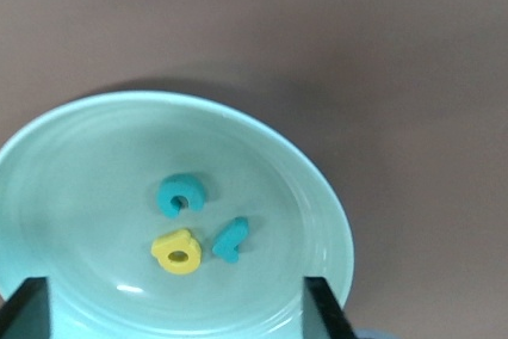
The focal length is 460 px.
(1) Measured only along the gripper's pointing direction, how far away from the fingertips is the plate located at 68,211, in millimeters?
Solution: 92
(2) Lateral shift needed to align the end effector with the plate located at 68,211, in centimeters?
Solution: left by 6.6
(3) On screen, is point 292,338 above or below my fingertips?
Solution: below
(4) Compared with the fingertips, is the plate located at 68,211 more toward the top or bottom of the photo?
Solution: top
